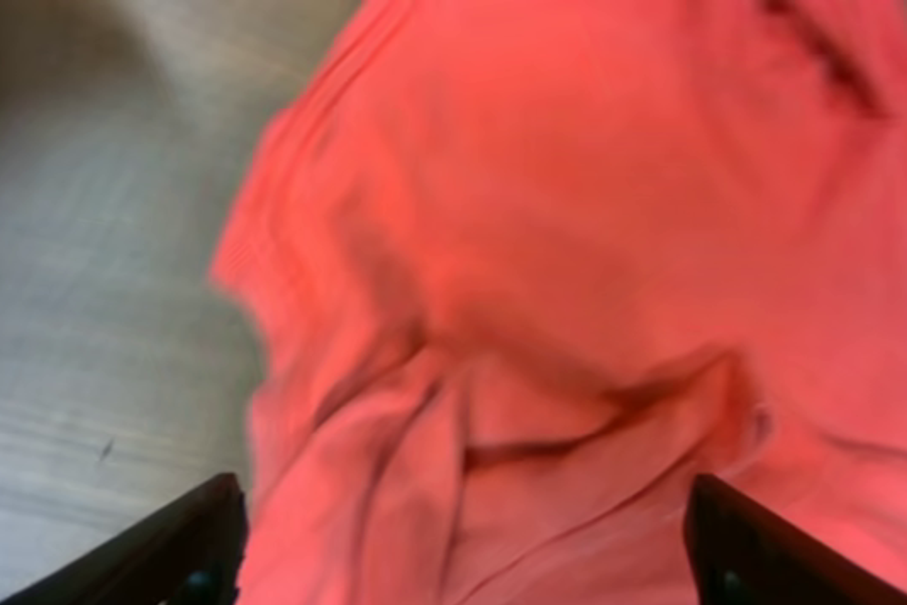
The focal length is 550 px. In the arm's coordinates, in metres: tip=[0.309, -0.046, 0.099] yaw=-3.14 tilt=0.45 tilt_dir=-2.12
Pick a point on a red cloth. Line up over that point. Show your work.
Red cloth: pixel (614, 261)
Spot straight below the gripper: (392, 373)
Gap right in the image ~ 0.089 m
Gap up in the image ~ 0.042 m
Image right, in the arm's axes = (cos(yaw), sin(yaw)) = (cos(-3.14), sin(-3.14)) = (-1.000, -0.002)
Image up, in the arm's axes = (-sin(yaw), cos(yaw)) = (0.002, -1.000)
Move = gap right * image right + gap up * image up = 0.089 * (-1.000, -0.002) + 0.042 * (0.002, -1.000) = (-0.089, -0.042) m
Goal = tip + move = (0.309, -0.046) + (-0.089, -0.042) = (0.220, -0.088) m
Length of the move = sqrt((-0.089)**2 + (-0.042)**2) = 0.098 m
Already lined up (within 0.02 m)? 0.098 >= 0.02, so no
